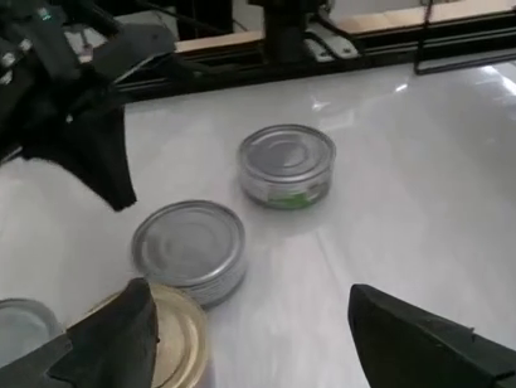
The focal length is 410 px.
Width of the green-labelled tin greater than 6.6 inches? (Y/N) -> N
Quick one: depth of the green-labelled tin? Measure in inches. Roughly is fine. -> 14
